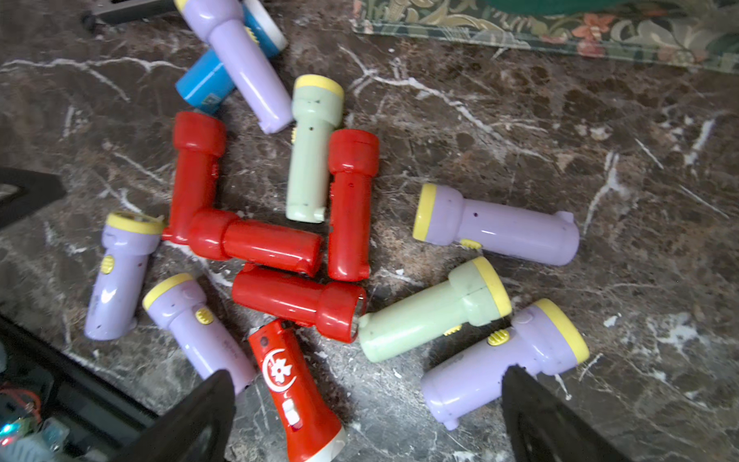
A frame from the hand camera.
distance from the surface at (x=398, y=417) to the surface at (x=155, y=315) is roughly 23.8 centimeters
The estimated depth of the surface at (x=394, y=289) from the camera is 25.7 centimeters.
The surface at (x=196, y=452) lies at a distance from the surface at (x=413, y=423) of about 21.5 centimeters.
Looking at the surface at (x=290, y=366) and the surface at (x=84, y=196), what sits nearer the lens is the surface at (x=290, y=366).
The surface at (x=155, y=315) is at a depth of 25.1 centimeters.
